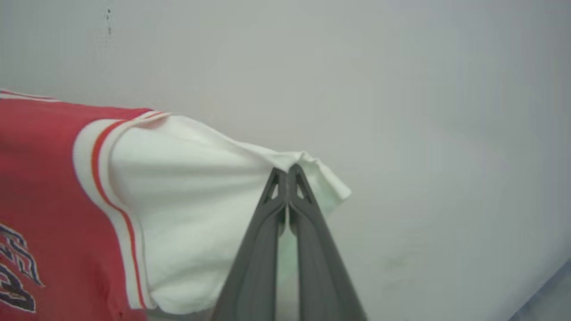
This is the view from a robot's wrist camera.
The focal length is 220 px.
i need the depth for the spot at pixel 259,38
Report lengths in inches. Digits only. 11.2
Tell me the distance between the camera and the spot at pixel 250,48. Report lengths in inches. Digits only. 11.4
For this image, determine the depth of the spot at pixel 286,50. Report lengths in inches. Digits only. 11.3
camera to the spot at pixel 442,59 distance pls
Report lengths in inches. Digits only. 11.0
